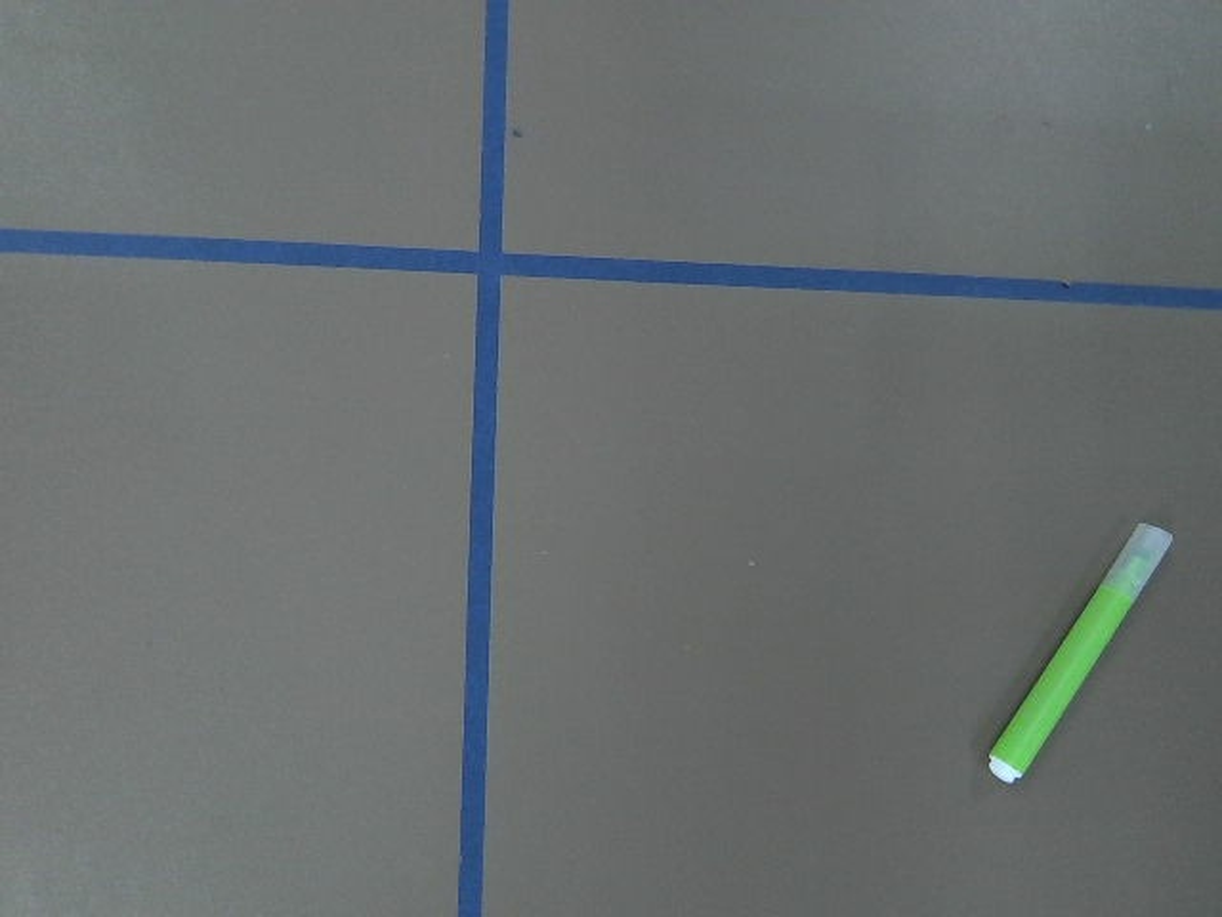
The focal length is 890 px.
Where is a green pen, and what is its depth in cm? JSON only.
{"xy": [1083, 656], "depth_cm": 39.4}
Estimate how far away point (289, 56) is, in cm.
38.5
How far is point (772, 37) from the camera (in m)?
0.41
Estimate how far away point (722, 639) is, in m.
0.39
